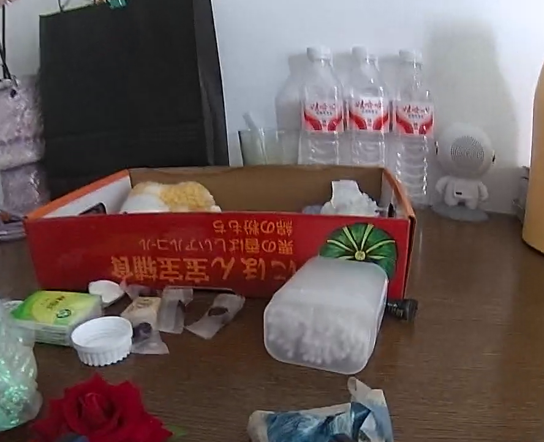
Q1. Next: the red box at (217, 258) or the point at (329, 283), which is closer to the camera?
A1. The point at (329, 283)

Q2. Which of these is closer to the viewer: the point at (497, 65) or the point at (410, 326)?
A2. The point at (410, 326)

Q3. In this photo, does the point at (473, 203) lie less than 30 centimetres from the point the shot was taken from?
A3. Nope

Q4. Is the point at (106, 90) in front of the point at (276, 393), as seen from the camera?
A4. Nope

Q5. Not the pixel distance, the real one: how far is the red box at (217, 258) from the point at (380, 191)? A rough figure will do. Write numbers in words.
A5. Twenty-six centimetres

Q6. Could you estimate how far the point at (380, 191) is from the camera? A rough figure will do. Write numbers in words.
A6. Fifty-three centimetres

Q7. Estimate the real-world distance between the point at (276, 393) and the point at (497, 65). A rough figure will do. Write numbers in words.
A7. Sixty centimetres

